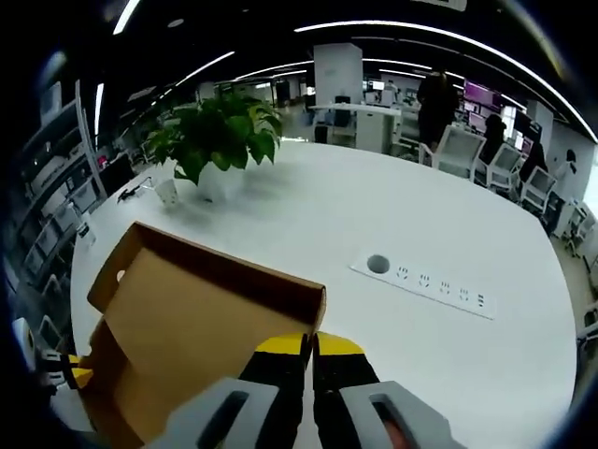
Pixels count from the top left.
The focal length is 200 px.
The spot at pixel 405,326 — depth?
23.7 centimetres

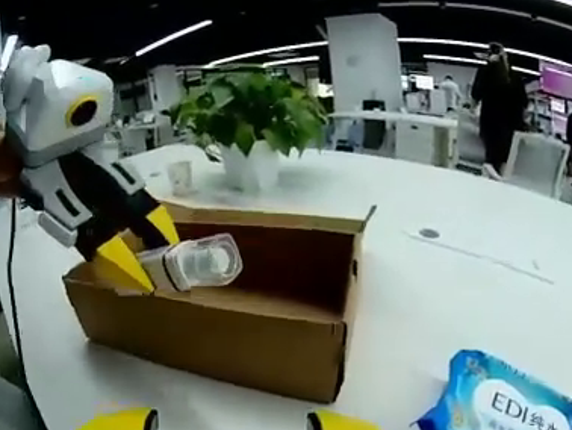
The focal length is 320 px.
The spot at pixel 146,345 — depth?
27.4 centimetres

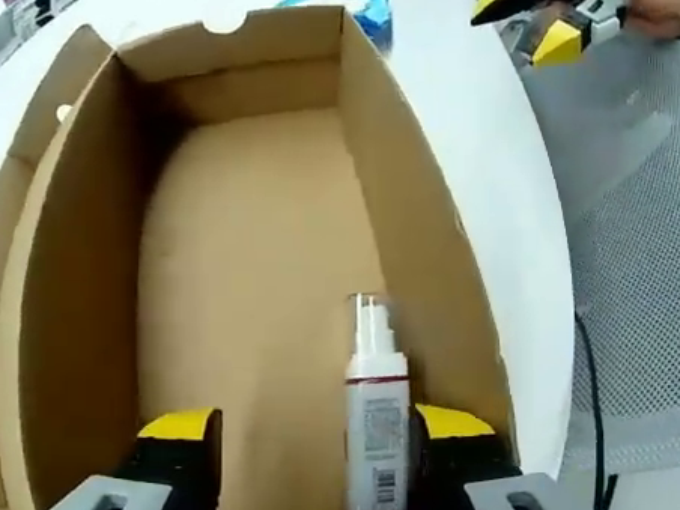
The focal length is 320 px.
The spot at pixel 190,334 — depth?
15.5 centimetres

